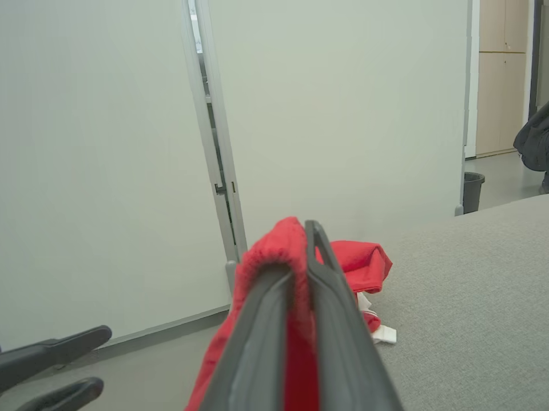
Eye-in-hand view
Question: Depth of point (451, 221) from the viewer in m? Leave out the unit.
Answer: 0.678

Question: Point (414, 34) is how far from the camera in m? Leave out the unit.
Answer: 0.967

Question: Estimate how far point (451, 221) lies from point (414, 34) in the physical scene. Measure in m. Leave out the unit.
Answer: 0.722

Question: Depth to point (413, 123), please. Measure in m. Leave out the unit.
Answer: 1.043

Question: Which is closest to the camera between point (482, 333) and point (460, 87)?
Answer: point (482, 333)

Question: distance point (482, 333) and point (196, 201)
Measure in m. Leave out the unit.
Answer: 0.773

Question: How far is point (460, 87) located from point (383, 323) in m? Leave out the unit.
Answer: 1.106

